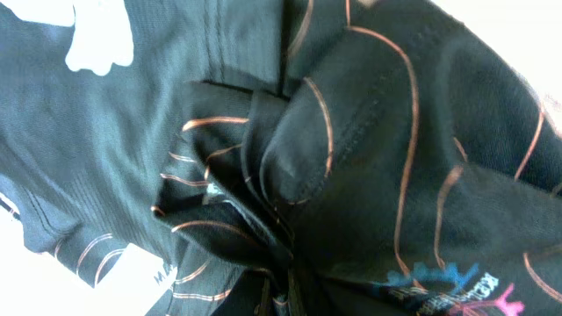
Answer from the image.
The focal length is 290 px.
Operator: Is the gripper more to the left than the dark garment at pixel (335, 178) is?
a. No
b. Yes
Robot: b. Yes
Operator: What's the gripper-frame vertical offset between the gripper's line and the dark garment at pixel (335, 178)?
a. down: 32 millimeters
b. up: 32 millimeters
Robot: b. up: 32 millimeters
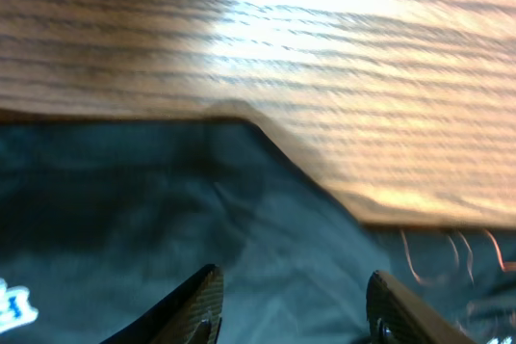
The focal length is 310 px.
Operator: Is the gripper more to the left than the dark garment at pixel (130, 202) is?
a. No
b. Yes
Robot: a. No
Operator: What's the gripper-frame vertical offset between the gripper's line and the dark garment at pixel (130, 202) in mm?
Robot: Up: 10 millimeters
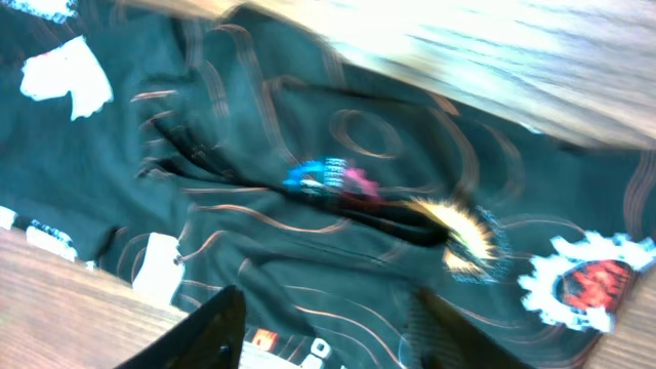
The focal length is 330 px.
Operator: Is the gripper more to the left than the white label at pixel (65, 71) is?
a. Yes
b. No
Robot: b. No
Operator: What's the gripper-frame vertical offset between the gripper's line and the white label at pixel (65, 71)?
a. up: 53 millimeters
b. down: 53 millimeters
Robot: a. up: 53 millimeters
